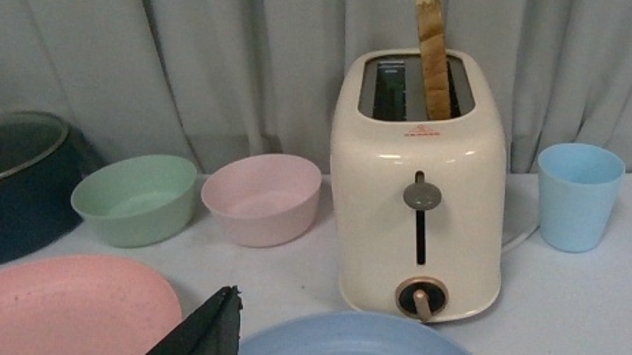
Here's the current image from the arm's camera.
Which side of the toaster would you tap to send it away from the middle of the picture, left or right?
1: right 2: left
2
To move the toaster away from the middle of the image, do I slide it right or left?
1: left 2: right
2
